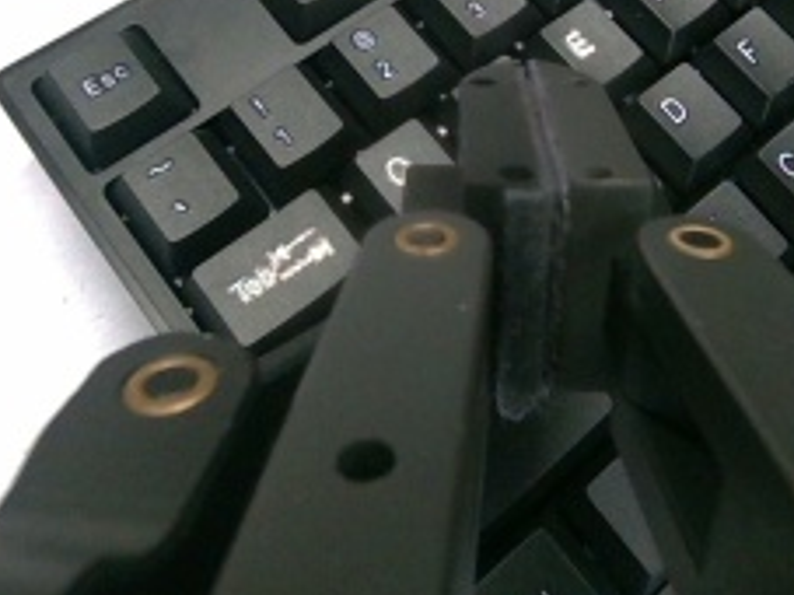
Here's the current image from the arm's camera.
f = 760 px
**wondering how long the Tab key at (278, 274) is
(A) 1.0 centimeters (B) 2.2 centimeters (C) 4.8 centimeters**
B

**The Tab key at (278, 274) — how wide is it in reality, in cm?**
1.4 centimeters

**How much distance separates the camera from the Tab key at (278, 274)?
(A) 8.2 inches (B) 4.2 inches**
B

